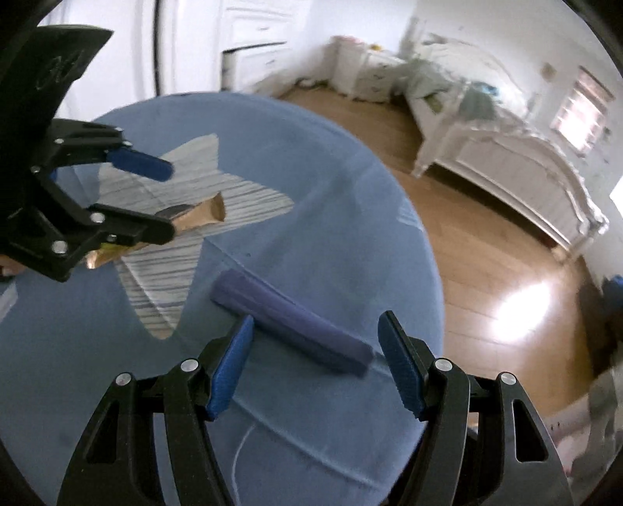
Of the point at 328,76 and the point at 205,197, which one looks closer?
the point at 205,197

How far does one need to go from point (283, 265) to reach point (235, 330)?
0.065m

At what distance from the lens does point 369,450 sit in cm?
9.5

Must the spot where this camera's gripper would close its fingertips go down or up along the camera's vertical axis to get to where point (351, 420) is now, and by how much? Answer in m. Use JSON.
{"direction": "down", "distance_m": 0.047}

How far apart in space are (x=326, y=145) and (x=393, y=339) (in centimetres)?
21.1

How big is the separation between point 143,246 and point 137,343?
0.231ft

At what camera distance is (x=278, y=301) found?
0.445 feet

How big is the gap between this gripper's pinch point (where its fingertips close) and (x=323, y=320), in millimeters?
6

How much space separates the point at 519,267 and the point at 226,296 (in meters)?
1.681

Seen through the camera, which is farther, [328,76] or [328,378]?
[328,76]

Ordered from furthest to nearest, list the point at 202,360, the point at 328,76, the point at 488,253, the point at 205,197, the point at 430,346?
the point at 328,76 → the point at 488,253 → the point at 205,197 → the point at 430,346 → the point at 202,360

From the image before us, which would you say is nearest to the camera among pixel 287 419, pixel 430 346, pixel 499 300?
pixel 287 419

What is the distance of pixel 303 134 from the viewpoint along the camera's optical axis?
0.243 m

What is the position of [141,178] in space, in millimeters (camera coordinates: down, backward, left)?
(-78, -179, 165)

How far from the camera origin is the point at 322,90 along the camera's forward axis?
2070mm

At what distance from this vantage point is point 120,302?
0.119 meters

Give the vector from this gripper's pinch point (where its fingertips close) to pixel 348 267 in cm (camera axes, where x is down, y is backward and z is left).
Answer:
(-3.1, -2.8, -2.2)

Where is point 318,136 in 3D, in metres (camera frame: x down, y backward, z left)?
(-0.139, -0.245, -0.006)

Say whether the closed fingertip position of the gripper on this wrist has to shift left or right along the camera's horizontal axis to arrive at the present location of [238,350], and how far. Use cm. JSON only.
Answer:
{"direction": "left", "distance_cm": 3.2}

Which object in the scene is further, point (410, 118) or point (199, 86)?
point (410, 118)

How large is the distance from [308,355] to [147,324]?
0.099m

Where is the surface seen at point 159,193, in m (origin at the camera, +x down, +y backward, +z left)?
(-0.058, -0.173, 0.133)

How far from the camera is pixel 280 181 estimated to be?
0.198 metres

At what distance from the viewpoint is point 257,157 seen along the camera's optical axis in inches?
8.39

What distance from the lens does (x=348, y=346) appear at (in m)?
0.124

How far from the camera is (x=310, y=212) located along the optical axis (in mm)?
182

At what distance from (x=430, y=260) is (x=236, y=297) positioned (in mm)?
145
